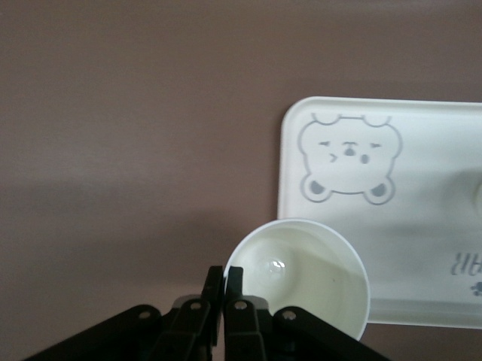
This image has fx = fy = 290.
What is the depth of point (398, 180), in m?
0.292
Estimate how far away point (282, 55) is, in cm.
29.5
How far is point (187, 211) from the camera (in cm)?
30.1
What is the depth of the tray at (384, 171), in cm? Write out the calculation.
Physical size ≈ 22.3 cm
Edges: (377, 322), (386, 100)
Apparent size = sqrt((386 - 377)^2 + (322 - 100)^2) = 222 px
Depth = focal length * physical size / apparent size = 290 * 22.3 / 222 = 29.1 cm
